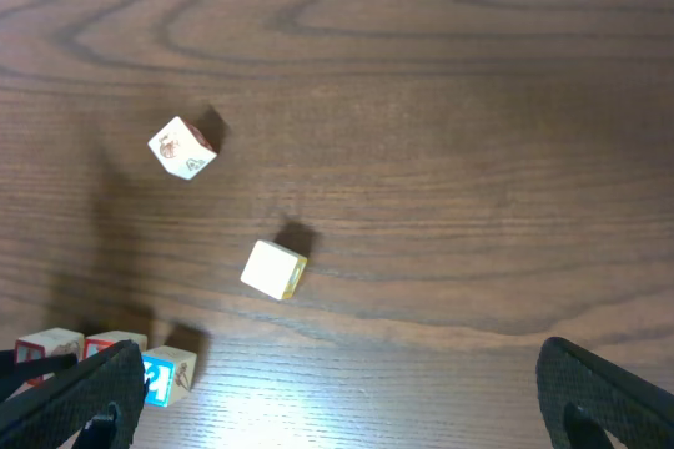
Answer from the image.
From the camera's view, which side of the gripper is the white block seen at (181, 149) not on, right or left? right
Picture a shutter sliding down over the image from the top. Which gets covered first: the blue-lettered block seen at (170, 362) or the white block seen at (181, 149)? the white block
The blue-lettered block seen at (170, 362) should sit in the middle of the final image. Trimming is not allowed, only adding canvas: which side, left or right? left
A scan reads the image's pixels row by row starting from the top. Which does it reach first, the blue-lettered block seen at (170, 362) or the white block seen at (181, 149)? the white block
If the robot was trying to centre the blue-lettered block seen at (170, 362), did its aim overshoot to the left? no
